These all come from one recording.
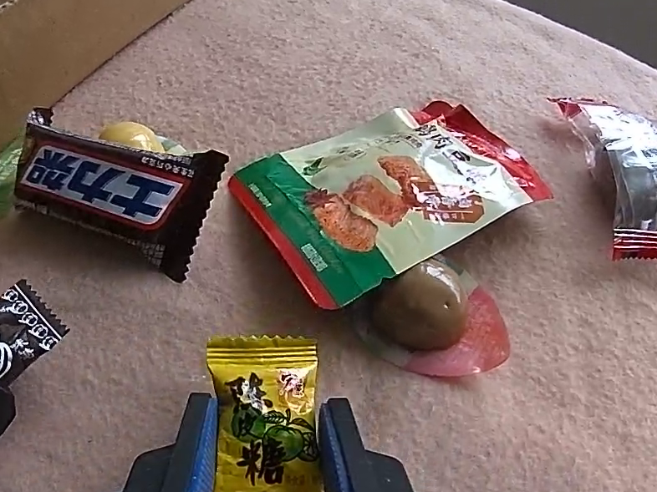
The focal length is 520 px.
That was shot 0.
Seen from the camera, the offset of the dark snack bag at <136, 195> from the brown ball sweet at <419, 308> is 80 mm left, 33 mm up and 18 mm forward.
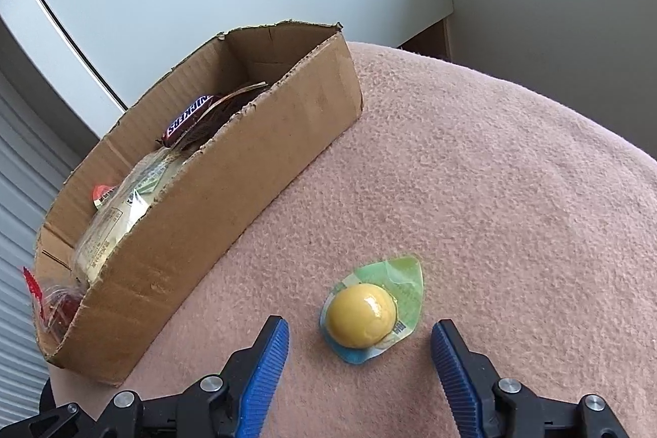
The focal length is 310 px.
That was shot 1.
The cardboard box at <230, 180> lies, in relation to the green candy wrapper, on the left side of it in the image.
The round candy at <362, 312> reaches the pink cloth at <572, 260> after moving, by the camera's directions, 96 mm right, 19 mm up and 0 mm forward.
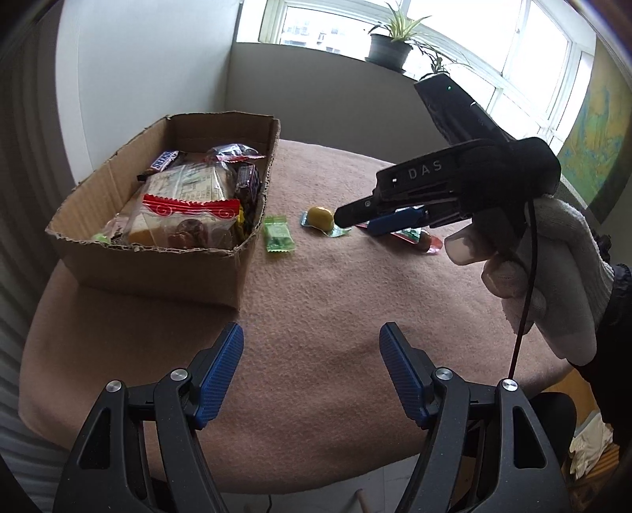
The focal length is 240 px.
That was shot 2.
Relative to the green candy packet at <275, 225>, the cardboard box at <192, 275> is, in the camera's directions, 33 mm left, 41 mm down and 97 mm back.
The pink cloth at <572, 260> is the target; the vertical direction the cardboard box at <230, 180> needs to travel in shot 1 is down.
